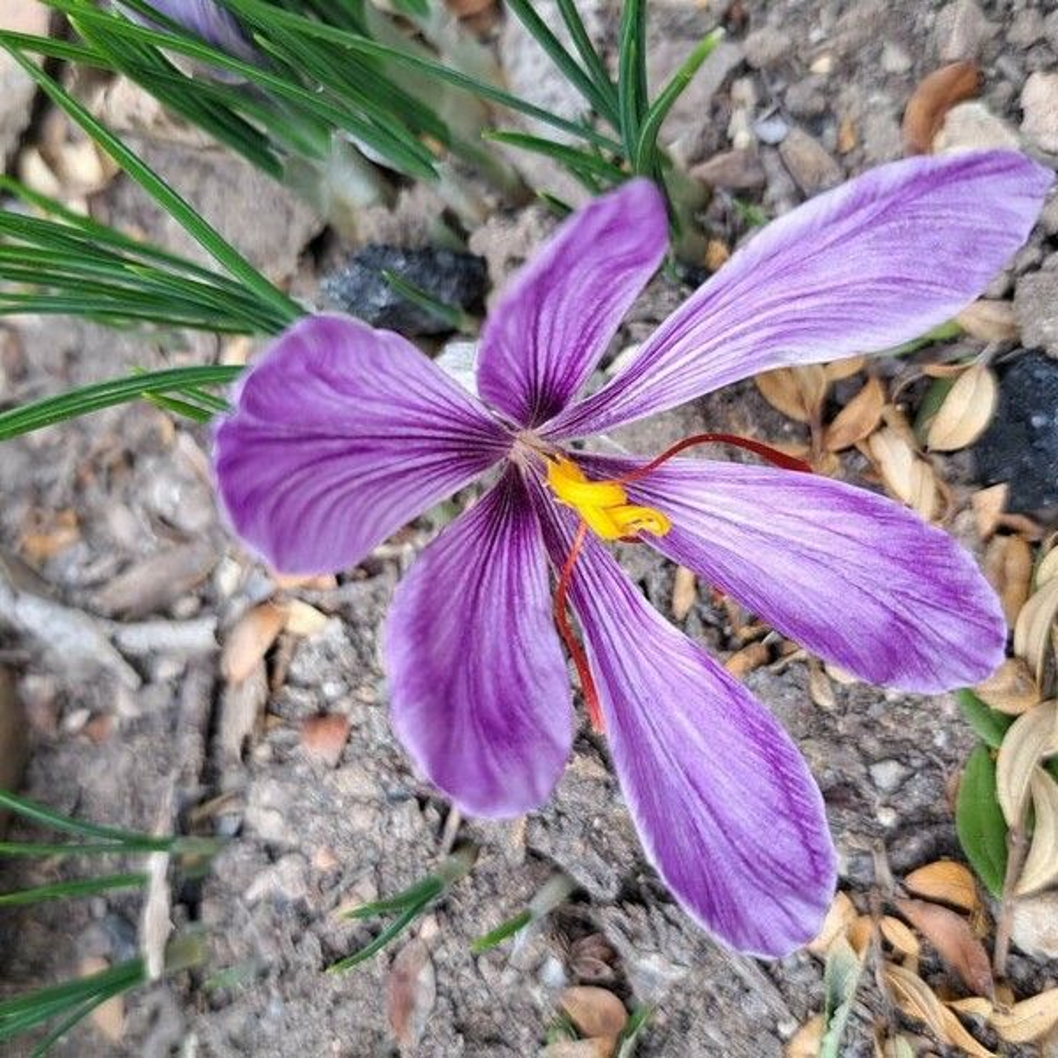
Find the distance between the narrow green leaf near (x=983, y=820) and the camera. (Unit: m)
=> Approximately 0.178 metres.
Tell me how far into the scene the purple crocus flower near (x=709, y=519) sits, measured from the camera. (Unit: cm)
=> Its depth is about 16.1 centimetres.
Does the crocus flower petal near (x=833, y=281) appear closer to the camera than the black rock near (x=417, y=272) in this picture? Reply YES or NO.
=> YES
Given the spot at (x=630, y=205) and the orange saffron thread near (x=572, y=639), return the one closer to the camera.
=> the spot at (x=630, y=205)
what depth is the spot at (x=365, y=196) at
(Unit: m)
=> The spot at (x=365, y=196) sits about 0.206 metres away.
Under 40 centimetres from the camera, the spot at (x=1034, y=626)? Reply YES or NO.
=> YES
